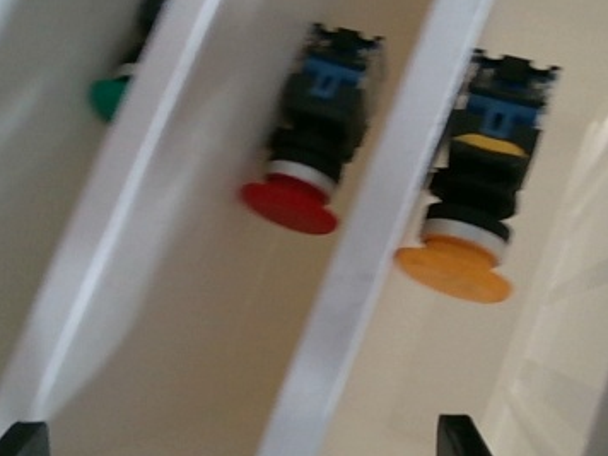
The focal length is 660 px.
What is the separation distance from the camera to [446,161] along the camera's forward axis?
23.0 cm

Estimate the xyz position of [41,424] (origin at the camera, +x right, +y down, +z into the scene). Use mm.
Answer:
(-58, 43, 148)

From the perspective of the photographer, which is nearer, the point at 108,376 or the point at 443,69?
the point at 443,69

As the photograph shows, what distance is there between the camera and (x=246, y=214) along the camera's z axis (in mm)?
259

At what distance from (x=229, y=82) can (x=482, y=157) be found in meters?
0.088

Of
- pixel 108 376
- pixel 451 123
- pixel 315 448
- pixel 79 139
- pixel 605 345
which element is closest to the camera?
pixel 315 448

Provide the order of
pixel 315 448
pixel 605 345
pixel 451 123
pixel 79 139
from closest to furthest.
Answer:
pixel 315 448
pixel 605 345
pixel 451 123
pixel 79 139

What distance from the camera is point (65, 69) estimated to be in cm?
23.7

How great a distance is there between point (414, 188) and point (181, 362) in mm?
143

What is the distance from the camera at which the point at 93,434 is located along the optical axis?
205mm

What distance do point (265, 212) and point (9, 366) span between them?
111 millimetres

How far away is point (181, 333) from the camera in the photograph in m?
0.243

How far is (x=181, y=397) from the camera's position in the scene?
26.9cm

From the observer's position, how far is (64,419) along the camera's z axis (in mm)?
184

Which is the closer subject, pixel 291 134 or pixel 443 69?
pixel 443 69

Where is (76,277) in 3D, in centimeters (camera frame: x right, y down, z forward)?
(-5.7, 1.2, 16.6)

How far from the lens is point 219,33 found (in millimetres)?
181

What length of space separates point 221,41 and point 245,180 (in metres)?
0.071

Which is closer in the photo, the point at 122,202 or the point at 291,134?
the point at 122,202

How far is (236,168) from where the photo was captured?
0.234 meters

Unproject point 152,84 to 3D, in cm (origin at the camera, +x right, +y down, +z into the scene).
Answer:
(-3.9, -3.7, 16.6)

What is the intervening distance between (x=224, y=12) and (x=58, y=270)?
81 mm

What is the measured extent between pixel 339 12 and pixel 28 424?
19.6cm
